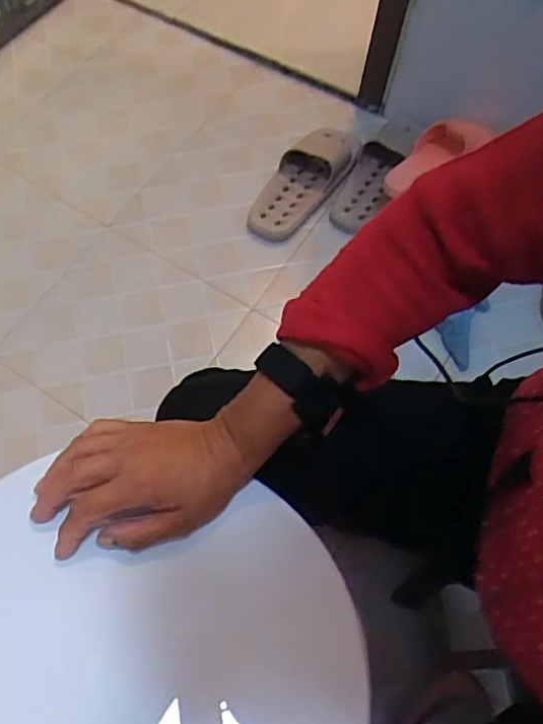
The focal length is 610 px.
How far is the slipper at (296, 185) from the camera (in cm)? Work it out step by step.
Edge pixels: (345, 131), (256, 237)
True span across the line of sight ≈ 24.7 cm
Apparent span = √((345 - 256)² + (237 - 131)²) = 138 px
Depth = focal length · true span / apparent span = 610 · 24.7 / 138 = 109.2 cm
